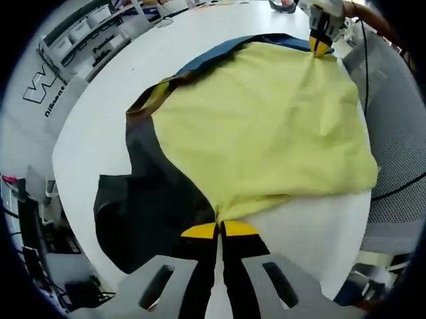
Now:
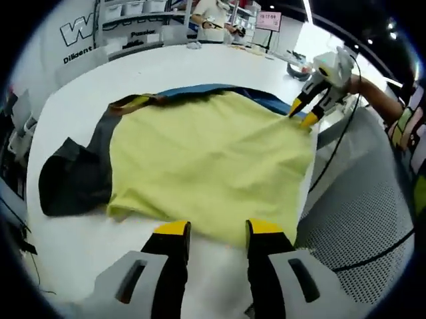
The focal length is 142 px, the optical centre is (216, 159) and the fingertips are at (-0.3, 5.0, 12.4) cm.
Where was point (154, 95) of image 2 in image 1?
[175, 76]
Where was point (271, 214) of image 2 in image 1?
[356, 149]
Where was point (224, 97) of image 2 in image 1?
[250, 49]
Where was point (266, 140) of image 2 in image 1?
[314, 80]
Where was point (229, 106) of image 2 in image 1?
[260, 57]
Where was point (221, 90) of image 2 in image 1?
[242, 43]
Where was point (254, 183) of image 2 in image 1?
[334, 125]
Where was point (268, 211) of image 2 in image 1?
[352, 148]
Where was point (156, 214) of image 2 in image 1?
[276, 200]
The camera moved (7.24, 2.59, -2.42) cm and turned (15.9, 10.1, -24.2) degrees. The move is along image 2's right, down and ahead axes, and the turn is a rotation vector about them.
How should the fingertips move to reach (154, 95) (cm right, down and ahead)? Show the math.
In image 1: (175, 76)
Lens distortion: too large to triangulate
Estimated depth ≈ 24.7 cm
Right of the camera ≈ -12.5 cm
Down from the camera ≈ -13.0 cm
Offset = (right, down, depth) − fingertips = (-12.5, -13.0, 24.7) − (-0.3, 5.0, 12.4) = (-12.2, -18.0, 12.3) cm
Between the fingers? no
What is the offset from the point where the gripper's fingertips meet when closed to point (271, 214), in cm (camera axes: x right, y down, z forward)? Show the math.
In image 1: (356, 149)
Lens distortion: too large to triangulate
Estimated depth ≈ 15.9 cm
Right of the camera ≈ 7.1 cm
Down from the camera ≈ 7.0 cm
Offset = (right, down, depth) − fingertips = (7.1, 7.0, 15.9) − (-0.3, 5.0, 12.4) = (7.4, 2.0, 3.5) cm
Between the fingers? no
